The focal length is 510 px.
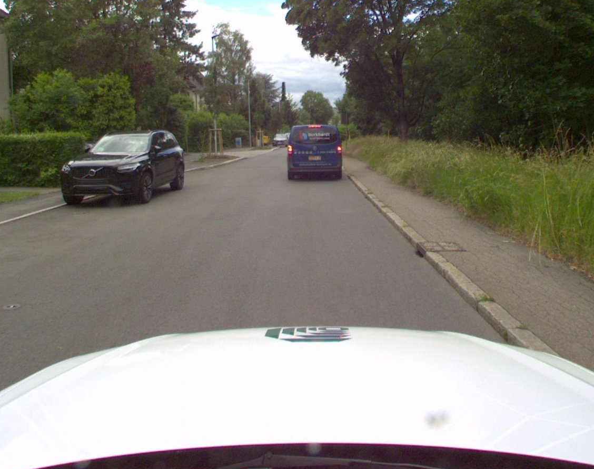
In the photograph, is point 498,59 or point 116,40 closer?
point 498,59

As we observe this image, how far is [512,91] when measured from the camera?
59.4 feet

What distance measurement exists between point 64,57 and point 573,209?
29674mm

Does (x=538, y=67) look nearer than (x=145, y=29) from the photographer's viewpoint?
Yes

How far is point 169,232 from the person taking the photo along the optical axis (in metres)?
8.37

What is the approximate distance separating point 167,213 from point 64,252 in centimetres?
322

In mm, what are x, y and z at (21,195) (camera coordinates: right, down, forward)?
(-7047, -1022, 13161)

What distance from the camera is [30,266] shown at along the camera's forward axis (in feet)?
21.1

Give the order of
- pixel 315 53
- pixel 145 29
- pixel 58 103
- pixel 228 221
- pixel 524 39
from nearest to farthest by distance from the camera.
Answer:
1. pixel 228 221
2. pixel 524 39
3. pixel 58 103
4. pixel 145 29
5. pixel 315 53

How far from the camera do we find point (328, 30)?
34.3 meters

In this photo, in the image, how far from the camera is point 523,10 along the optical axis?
14537mm

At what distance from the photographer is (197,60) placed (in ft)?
203

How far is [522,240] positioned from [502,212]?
33.3 inches

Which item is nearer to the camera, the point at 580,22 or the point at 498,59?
the point at 580,22

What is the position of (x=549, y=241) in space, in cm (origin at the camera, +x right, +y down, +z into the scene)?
(304, 6, 627)

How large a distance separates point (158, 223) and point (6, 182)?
950 centimetres

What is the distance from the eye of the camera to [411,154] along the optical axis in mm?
13714

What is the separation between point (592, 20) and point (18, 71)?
1325 inches

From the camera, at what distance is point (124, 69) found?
82.5ft

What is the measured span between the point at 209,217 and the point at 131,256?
9.89 ft

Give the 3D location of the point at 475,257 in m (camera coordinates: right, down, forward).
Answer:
(2.04, 0.23, 5.99)

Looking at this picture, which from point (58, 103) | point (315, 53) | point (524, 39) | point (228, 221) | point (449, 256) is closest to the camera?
point (449, 256)

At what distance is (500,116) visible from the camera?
101 feet
